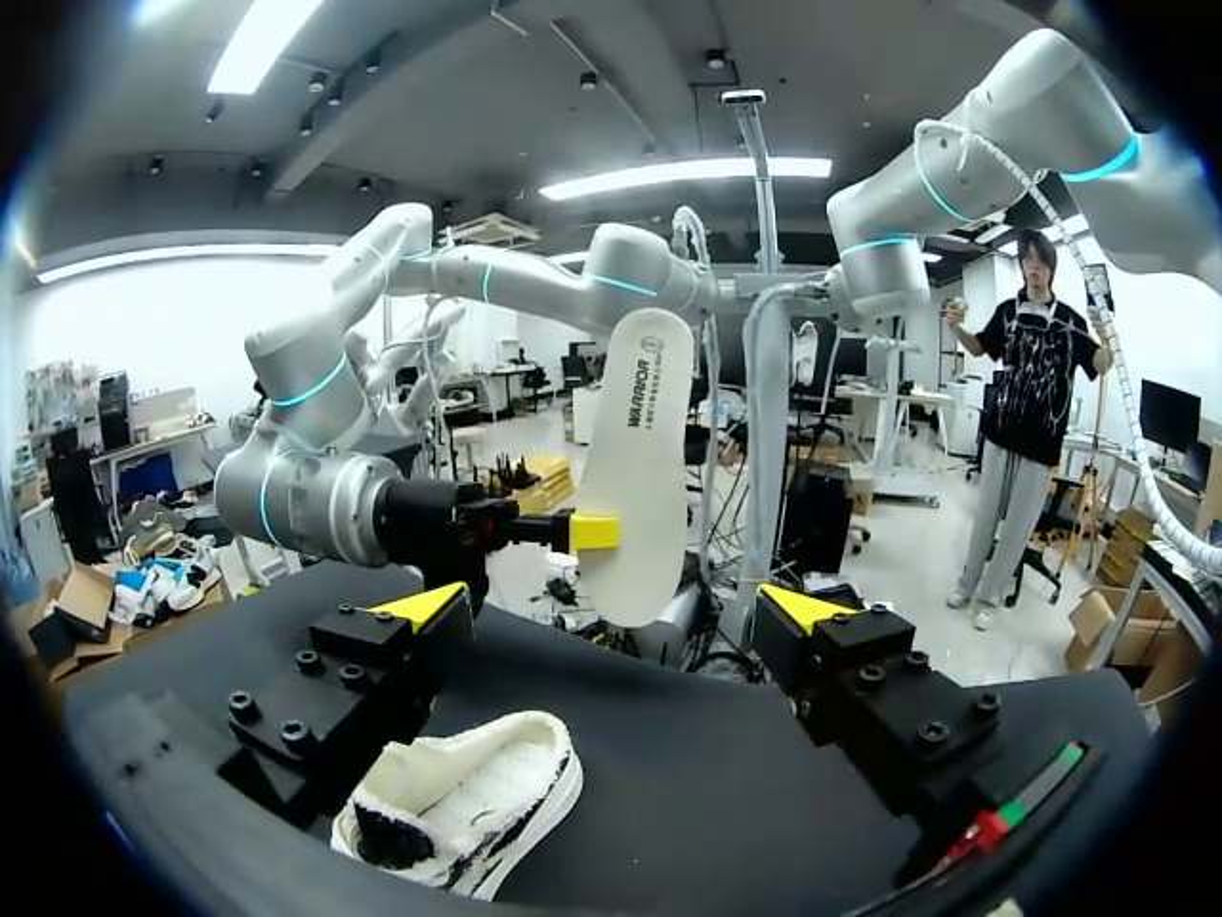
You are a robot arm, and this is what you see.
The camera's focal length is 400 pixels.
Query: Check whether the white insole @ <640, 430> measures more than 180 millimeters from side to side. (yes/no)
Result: no
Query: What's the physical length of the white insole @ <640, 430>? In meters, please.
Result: 0.246 meters
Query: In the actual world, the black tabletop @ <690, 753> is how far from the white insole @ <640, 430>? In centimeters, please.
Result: 26.4 centimeters
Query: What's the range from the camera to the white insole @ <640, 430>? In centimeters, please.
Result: 30.0 centimeters
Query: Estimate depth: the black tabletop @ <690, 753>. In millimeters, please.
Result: 249 millimeters
